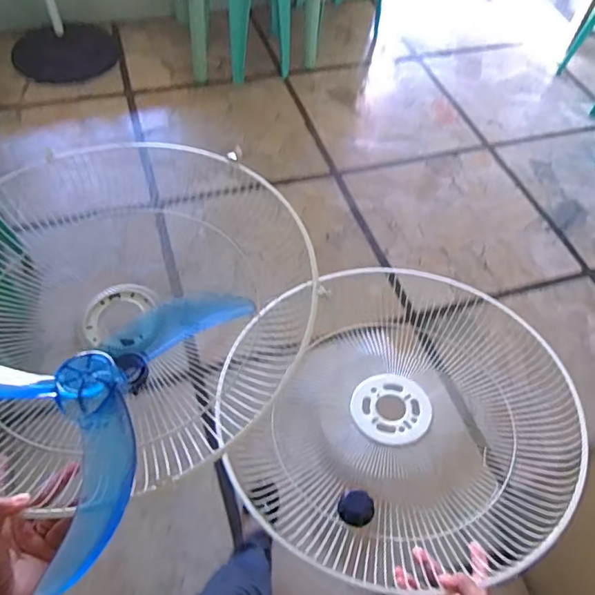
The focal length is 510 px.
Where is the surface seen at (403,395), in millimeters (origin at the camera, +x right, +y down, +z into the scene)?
(160, 147, 774)

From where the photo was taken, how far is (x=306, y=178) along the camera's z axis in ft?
6.873

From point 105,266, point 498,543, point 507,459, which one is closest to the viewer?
point 498,543

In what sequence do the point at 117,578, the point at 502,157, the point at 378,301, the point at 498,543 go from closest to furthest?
1. the point at 498,543
2. the point at 117,578
3. the point at 378,301
4. the point at 502,157

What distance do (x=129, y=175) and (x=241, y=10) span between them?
85.1 centimetres

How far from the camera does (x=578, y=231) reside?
197.6cm

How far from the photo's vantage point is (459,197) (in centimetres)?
202.0

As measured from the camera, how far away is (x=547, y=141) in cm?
224.8

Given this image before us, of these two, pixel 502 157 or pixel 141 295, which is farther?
pixel 502 157

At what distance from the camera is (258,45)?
7.514 feet

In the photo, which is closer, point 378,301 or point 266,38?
point 378,301

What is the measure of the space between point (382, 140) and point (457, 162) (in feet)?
1.100

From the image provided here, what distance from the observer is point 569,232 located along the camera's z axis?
1927 millimetres

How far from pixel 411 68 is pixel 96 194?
162.6cm

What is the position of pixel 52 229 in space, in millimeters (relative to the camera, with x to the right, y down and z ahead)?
(-854, -237, 1791)

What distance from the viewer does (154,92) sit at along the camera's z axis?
7.657ft

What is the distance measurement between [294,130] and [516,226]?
100.6cm

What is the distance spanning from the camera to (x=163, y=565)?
1.250 metres

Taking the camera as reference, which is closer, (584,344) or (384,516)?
(384,516)

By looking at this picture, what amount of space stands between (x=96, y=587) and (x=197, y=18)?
2.101m

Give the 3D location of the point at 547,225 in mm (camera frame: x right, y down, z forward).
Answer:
(958, -277, 1972)

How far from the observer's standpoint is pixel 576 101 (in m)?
2.420

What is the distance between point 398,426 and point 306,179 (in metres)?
1.513
